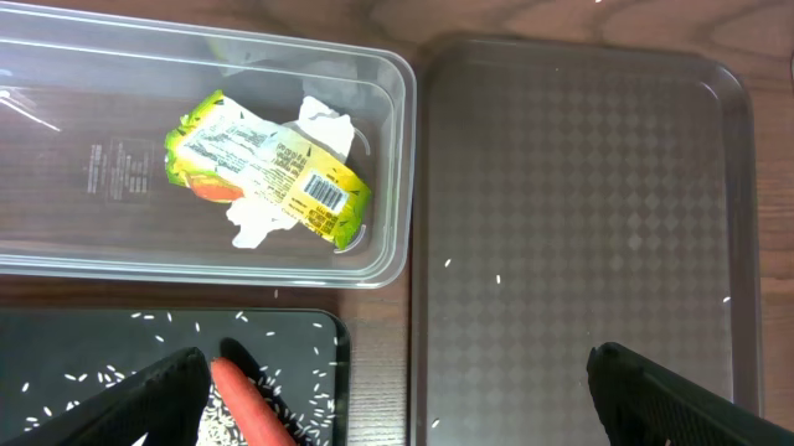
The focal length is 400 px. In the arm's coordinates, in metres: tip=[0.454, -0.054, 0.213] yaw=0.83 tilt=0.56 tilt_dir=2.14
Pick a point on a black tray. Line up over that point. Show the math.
Black tray: pixel (75, 341)
Where the gripper would land: (353, 288)
Gap right in the image ≈ -0.196 m
Gap up in the image ≈ -0.037 m
Image right, in the arm's axes = (cos(yaw), sin(yaw)) = (cos(0.83), sin(0.83)) = (0.675, 0.738)
Image up, in the arm's axes = (-sin(yaw), cos(yaw)) = (-0.738, 0.675)
Move = gap right × image right + gap up × image up = -0.196 × (0.675, 0.738) + (-0.037) × (-0.738, 0.675) = (-0.105, -0.170) m
New position = tip + move = (0.454, -0.054) + (-0.105, -0.170) = (0.349, -0.224) m
Distance to move = √((-0.105)² + (-0.170)²) = 0.200 m
Lined up before the move (within 0.02 m)? 0.200 ≥ 0.02, so no
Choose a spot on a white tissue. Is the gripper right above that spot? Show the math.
White tissue: pixel (325, 123)
Where the gripper would land: (353, 288)
Gap right in the image ≈ -0.024 m
Gap up in the image ≈ 0.119 m
Image right, in the arm's axes = (cos(yaw), sin(yaw)) = (cos(0.83), sin(0.83)) = (0.675, 0.738)
Image up, in the arm's axes = (-sin(yaw), cos(yaw)) = (-0.738, 0.675)
Move = gap right × image right + gap up × image up = -0.024 × (0.675, 0.738) + 0.119 × (-0.738, 0.675) = (-0.104, 0.063) m
New position = tip + move = (0.454, -0.054) + (-0.104, 0.063) = (0.350, 0.009) m
Distance to move = √((-0.104)² + 0.063²) = 0.122 m
Lined up (within 0.02 m)? 0.122 ≥ 0.02, so no
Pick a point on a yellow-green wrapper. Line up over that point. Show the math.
Yellow-green wrapper: pixel (267, 167)
Where the gripper would land: (353, 288)
Gap right in the image ≈ -0.060 m
Gap up in the image ≈ 0.082 m
Image right, in the arm's axes = (cos(yaw), sin(yaw)) = (cos(0.83), sin(0.83)) = (0.675, 0.738)
Image up, in the arm's axes = (-sin(yaw), cos(yaw)) = (-0.738, 0.675)
Move = gap right × image right + gap up × image up = -0.060 × (0.675, 0.738) + 0.082 × (-0.738, 0.675) = (-0.101, 0.011) m
New position = tip + move = (0.454, -0.054) + (-0.101, 0.011) = (0.353, -0.043) m
Distance to move = √((-0.101)² + 0.011²) = 0.102 m
Lined up before the move (within 0.02 m)? 0.102 ≥ 0.02, so no
